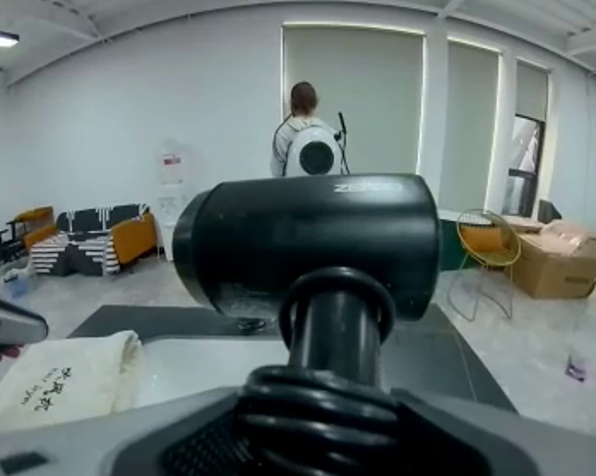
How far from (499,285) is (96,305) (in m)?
3.710

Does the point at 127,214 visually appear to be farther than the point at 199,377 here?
Yes

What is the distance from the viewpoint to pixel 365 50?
241.9 cm

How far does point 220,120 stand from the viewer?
2.637m

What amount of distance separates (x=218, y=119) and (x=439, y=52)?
2490 millimetres

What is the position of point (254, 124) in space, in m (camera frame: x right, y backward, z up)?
(-0.467, -2.644, 1.197)

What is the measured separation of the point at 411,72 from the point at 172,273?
3333 millimetres

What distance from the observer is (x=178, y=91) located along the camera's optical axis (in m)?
2.548

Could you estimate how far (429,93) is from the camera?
245.5 centimetres

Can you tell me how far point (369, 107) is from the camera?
2.604 meters

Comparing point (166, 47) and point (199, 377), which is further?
point (166, 47)

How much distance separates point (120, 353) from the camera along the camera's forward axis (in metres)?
0.358

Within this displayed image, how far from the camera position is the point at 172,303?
78.30 inches

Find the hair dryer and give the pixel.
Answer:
(305,245)

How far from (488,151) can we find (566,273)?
67.99 inches

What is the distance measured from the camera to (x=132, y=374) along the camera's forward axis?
35.9 centimetres

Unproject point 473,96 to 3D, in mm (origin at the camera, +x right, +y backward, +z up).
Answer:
(1988, -2466, 1715)

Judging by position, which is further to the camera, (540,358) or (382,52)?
(382,52)
